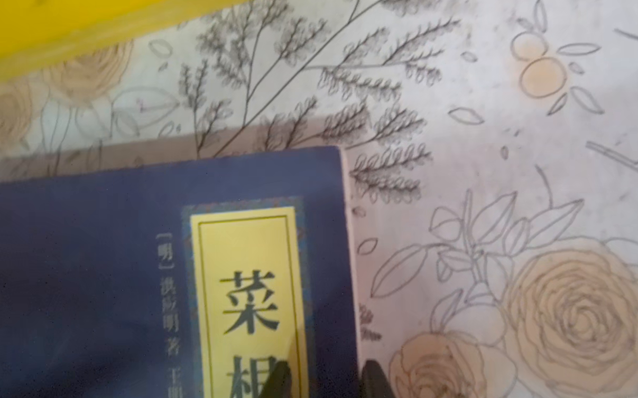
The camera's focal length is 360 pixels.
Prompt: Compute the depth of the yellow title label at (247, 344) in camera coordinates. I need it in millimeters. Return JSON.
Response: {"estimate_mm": 97}

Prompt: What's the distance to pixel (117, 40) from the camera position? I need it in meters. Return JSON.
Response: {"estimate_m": 0.128}

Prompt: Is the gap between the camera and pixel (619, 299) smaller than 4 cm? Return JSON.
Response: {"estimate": false}

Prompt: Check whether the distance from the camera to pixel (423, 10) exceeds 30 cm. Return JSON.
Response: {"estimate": false}

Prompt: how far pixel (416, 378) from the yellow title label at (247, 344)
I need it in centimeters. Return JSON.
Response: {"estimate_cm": 4.7}

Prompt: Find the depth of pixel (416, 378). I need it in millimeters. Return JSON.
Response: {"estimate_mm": 100}

